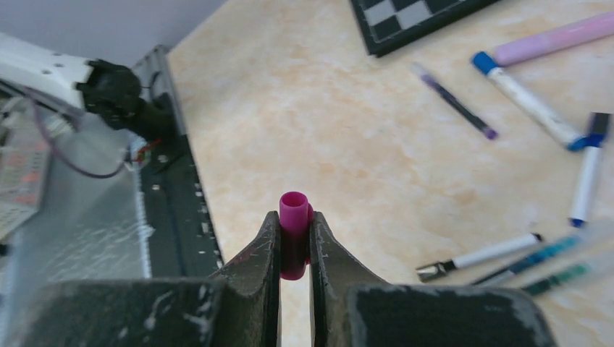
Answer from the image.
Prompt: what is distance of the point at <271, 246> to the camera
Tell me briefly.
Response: About 3.9in.

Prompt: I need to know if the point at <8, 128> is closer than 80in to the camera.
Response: Yes.

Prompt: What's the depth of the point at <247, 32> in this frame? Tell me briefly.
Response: The depth is 24.1in.

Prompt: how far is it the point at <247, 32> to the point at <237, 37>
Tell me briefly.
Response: My estimate is 0.9in.

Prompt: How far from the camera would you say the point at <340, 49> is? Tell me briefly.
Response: 18.4in or so.

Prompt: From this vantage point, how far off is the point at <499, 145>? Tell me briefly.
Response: About 12.1in from the camera.

